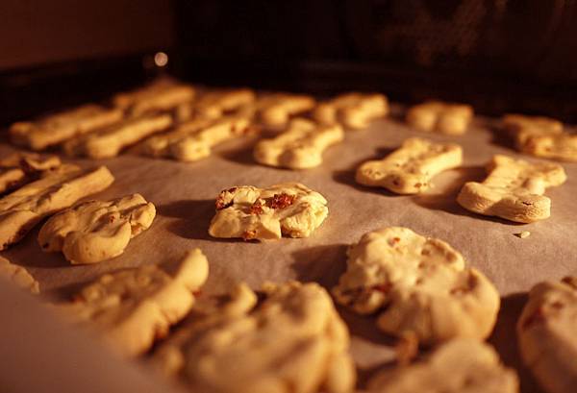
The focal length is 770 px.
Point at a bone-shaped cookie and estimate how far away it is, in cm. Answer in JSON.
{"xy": [417, 286], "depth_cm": 26.6}
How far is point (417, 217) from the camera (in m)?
0.33
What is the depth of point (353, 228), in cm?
31.8
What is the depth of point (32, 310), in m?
0.22
